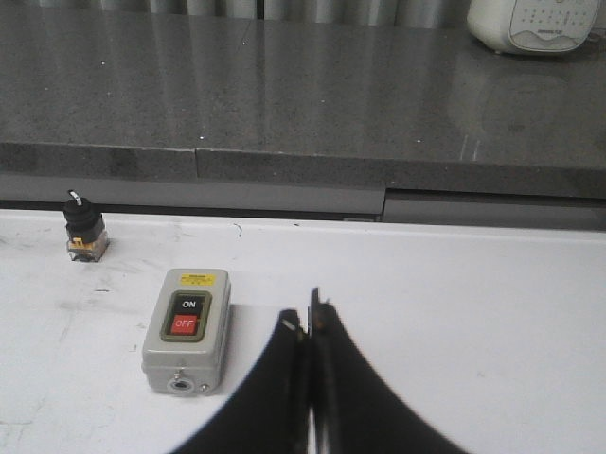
Comparing how far point (137, 405) and point (586, 36) are from the camera, the farther is point (586, 36).
The estimated depth of point (447, 429) from the camera is 0.362 m.
In the real scene, point (252, 293) and point (524, 373) are separated by 0.258 m, point to point.
